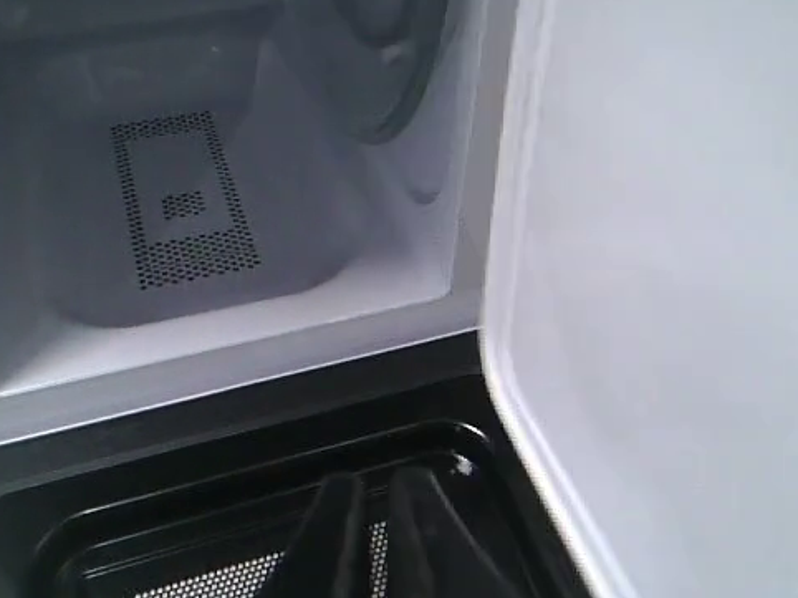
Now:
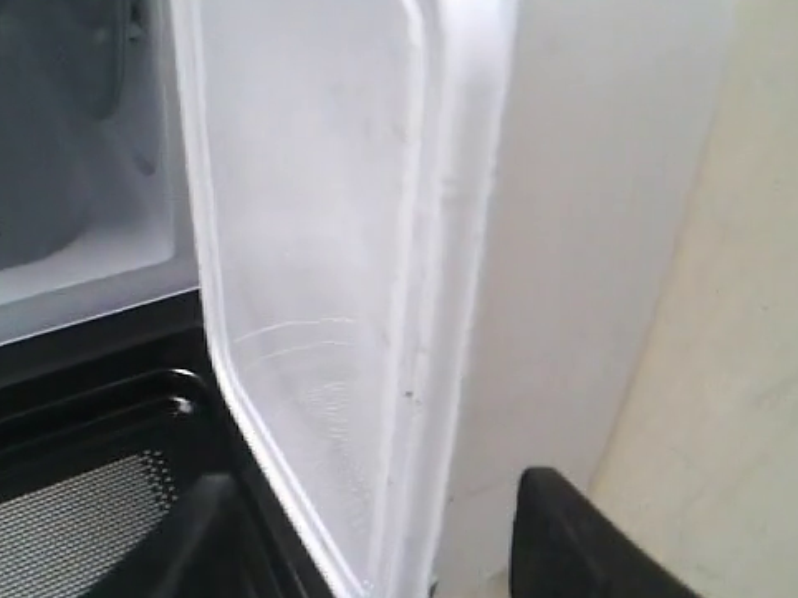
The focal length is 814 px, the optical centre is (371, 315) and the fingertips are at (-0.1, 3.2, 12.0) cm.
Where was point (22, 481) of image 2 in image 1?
[289, 532]
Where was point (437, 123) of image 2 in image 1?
out of view
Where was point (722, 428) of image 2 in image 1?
out of view
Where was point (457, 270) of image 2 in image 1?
out of view
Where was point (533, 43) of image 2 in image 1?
out of view
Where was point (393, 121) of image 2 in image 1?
out of view
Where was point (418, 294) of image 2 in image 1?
out of view
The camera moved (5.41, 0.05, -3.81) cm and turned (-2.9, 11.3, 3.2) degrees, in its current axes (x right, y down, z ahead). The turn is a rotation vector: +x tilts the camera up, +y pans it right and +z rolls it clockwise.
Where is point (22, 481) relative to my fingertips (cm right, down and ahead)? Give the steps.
In image 1: (289, 532)
Lens distortion: small
Corrected for the turn = (289, 532) rotated by (2.9, -11.3, -3.2) degrees = (135, 505)
Shift in x = 135 - 22 = 113 px
Pixels from centre = 135 - 371 = -236 px
Depth = (focal length * move right - pixels from centre * move ahead) / shift = (814 * 5.41 - (-236) * (-3.81)) / 113 = (4403.74 - 899.16) / 113 = 3504.58 / 113 = 31.0 cm
Right of the camera = (x - centre x) * depth / focal length = (22 - 371) * 31.0 / 814 = -13.3 cm
Down from the camera = (y - centre y) * depth / focal length = (481 - 315) * 31.0 / 814 = 6.3 cm
From the fingertips = (right, down, depth) - fingertips = (-13.3, 6.3, 31.0) - (-0.1, 3.2, 12.0) = (-13.2, 3.1, 19.0) cm
Between the fingers? no
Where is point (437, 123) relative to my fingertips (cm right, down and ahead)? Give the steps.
In image 1: out of view, so can't triangulate
Depth by eye ~ 12.2 cm
Right of the camera = (x - centre x) * depth / focal length = (437 - 371) * 12.2 / 814 = 1.0 cm
Down from the camera = (y - centre y) * depth / focal length = (123 - 315) * 12.2 / 814 = -2.9 cm
From the fingertips = (right, down, depth) - fingertips = (1.0, -2.9, 12.2) - (-0.1, 3.2, 12.0) = (1.1, -6.1, 0.2) cm
Between the fingers? no
